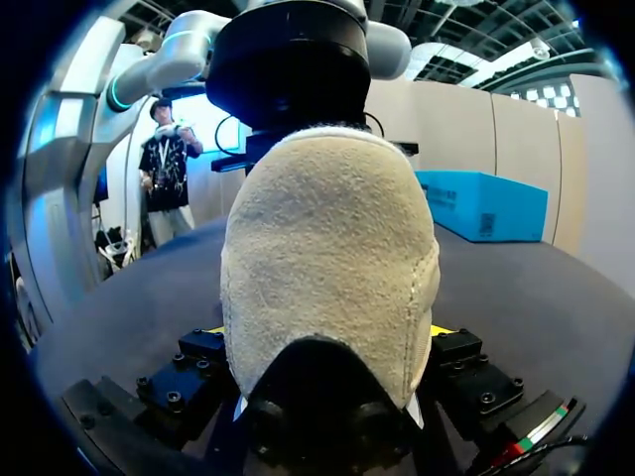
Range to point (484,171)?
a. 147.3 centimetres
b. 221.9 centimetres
a
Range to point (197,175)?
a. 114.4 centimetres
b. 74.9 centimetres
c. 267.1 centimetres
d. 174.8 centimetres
d
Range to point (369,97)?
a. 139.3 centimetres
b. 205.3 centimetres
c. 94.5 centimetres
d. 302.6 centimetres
a
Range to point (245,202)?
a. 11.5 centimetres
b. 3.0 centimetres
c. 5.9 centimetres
c
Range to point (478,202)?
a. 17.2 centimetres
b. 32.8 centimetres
b
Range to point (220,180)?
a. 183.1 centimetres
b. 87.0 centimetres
a
